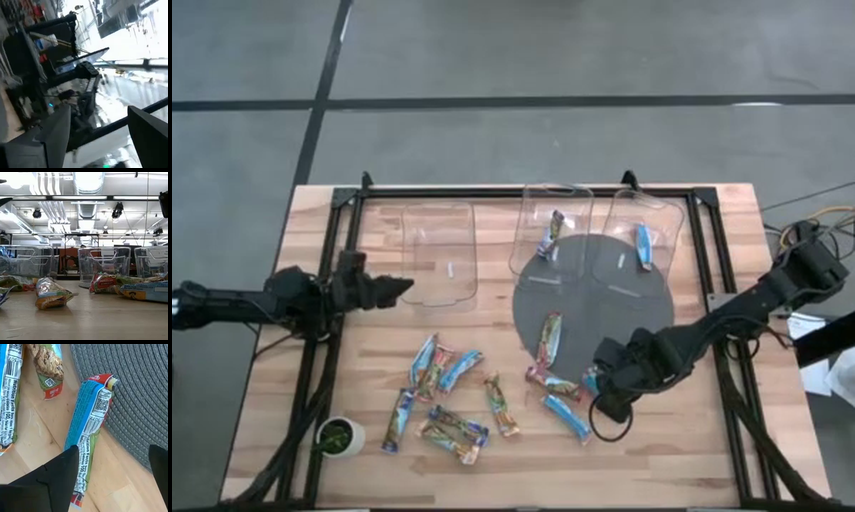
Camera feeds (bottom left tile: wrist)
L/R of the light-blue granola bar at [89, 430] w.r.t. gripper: Left
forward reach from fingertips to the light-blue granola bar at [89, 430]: 0.03 metres
